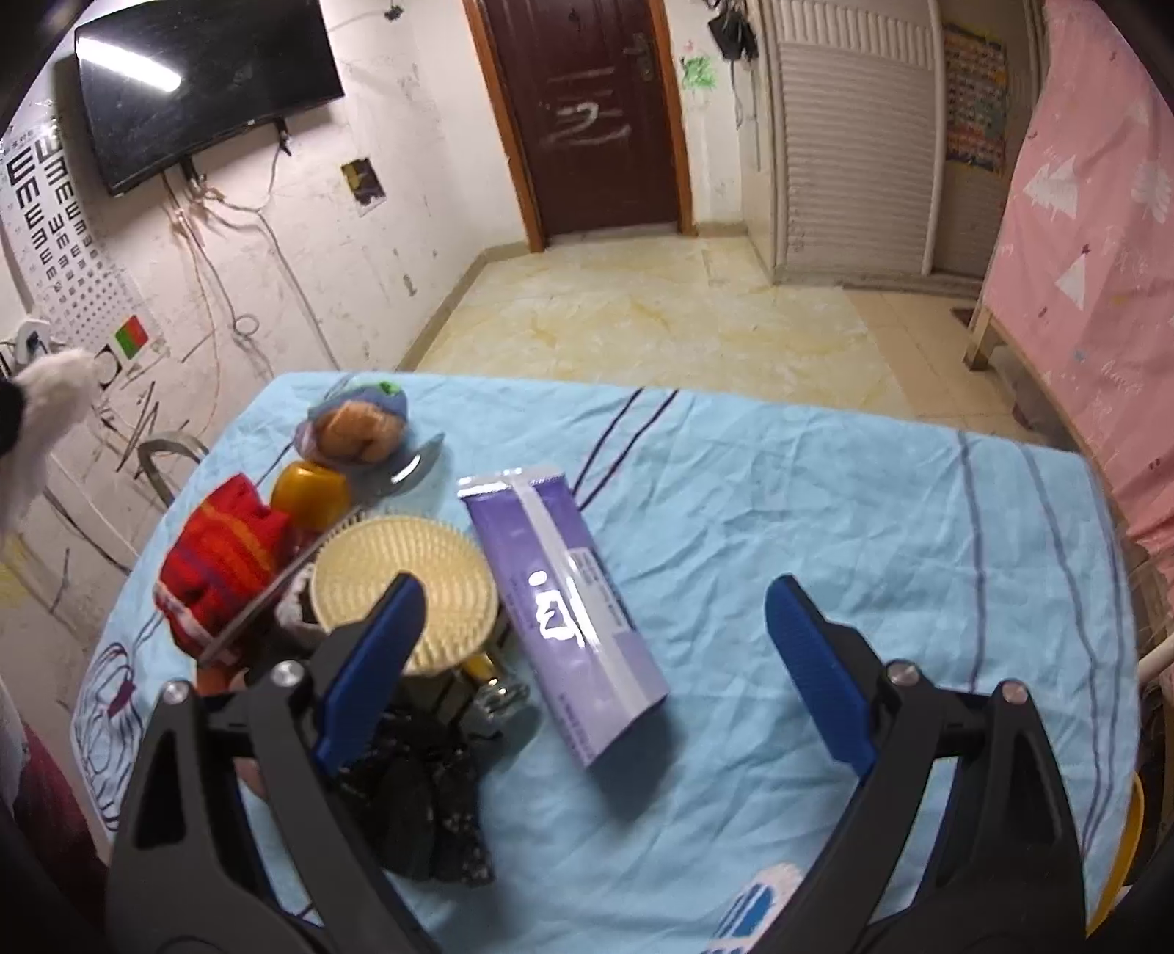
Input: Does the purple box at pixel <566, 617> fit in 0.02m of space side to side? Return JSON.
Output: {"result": false}
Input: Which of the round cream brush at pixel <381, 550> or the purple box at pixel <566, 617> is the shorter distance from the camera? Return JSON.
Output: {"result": "purple box"}
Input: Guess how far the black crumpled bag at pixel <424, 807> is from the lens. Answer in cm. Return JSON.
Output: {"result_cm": 8.3}
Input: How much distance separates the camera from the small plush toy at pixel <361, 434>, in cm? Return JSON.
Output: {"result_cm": 19.3}
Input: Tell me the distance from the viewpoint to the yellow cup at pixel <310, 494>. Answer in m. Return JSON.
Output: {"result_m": 0.168}
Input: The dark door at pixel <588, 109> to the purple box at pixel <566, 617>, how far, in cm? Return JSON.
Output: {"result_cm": 239.8}
